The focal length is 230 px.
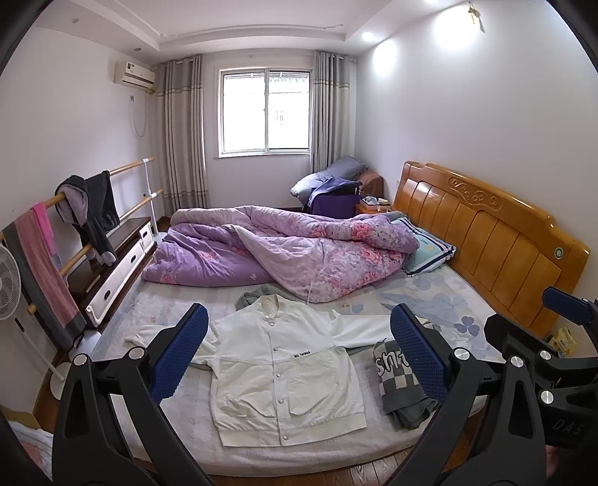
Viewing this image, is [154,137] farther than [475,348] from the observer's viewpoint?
Yes

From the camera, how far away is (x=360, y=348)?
84.1cm

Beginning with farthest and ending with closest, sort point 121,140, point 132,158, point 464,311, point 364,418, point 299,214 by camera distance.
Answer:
point 132,158 > point 121,140 > point 299,214 > point 464,311 > point 364,418

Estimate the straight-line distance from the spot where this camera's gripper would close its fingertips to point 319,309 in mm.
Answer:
996

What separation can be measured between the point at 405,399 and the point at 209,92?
3.916 metres

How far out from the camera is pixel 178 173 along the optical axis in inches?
121.64

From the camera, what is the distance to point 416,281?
125.2cm

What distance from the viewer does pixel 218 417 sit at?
53.0 centimetres

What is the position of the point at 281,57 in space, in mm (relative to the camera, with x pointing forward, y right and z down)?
(2654, -277, -2798)

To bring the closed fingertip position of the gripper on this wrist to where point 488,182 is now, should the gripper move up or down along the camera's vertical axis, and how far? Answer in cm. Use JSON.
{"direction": "up", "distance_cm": 42.1}

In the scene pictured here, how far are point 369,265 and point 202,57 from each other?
11.773 feet

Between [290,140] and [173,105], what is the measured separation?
77.65 inches

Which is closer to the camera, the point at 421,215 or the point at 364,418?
the point at 364,418

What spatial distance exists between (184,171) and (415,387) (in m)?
3.687

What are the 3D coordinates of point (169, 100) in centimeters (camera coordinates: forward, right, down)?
(252.1, -195.4, -208.9)

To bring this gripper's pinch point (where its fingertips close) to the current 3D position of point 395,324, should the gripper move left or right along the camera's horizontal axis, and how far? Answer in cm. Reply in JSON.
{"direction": "right", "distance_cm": 5.0}

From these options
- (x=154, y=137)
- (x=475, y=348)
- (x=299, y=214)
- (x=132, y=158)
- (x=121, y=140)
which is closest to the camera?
(x=475, y=348)

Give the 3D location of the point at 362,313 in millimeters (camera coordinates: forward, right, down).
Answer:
(1049, 305, 356)

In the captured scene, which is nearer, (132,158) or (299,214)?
(299,214)

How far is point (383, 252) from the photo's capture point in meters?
1.260

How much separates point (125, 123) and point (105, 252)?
6.052 feet

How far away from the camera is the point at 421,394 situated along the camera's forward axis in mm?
570

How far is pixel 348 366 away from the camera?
76.1cm

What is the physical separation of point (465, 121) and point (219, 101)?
3.197 m

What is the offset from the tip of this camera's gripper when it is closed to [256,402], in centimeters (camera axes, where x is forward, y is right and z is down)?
(47.8, -14.2, 49.6)

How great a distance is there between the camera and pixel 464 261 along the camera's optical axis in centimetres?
121.5

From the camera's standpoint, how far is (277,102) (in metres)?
3.097
